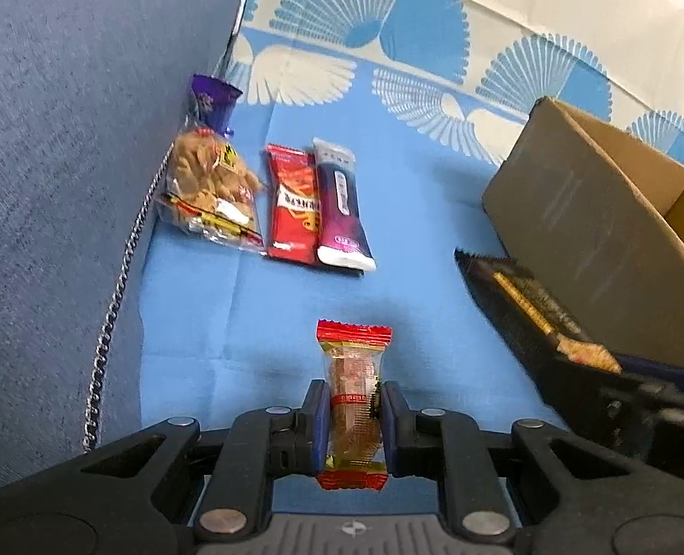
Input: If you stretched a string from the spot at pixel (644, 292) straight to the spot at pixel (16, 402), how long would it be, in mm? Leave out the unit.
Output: 299
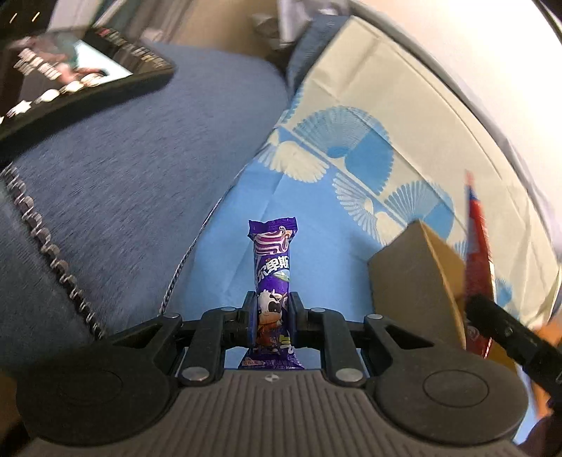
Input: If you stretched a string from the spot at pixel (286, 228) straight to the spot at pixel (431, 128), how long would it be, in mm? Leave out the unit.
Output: 621
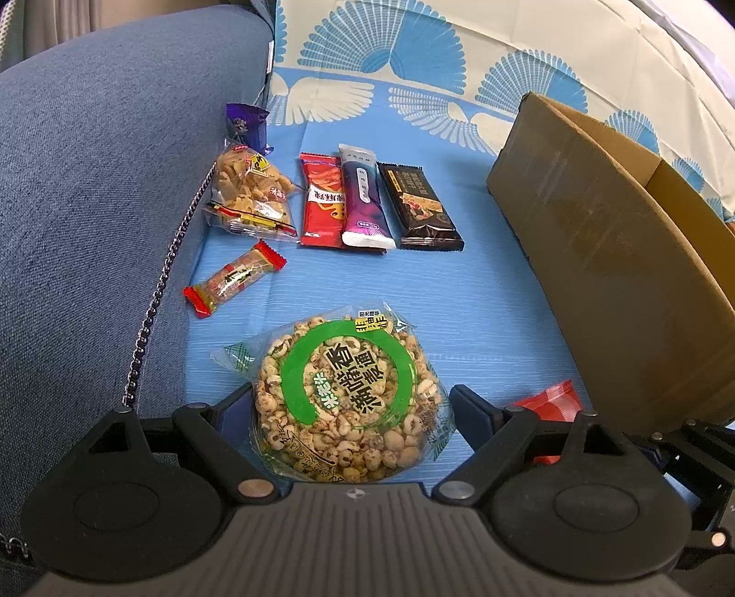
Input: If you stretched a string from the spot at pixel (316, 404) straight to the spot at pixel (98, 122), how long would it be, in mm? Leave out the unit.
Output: 149
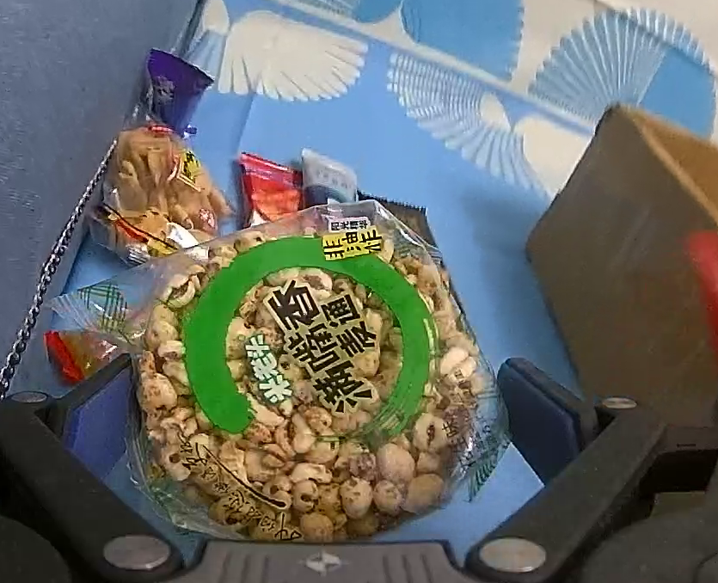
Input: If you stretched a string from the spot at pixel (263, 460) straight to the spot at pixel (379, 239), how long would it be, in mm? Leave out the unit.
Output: 57
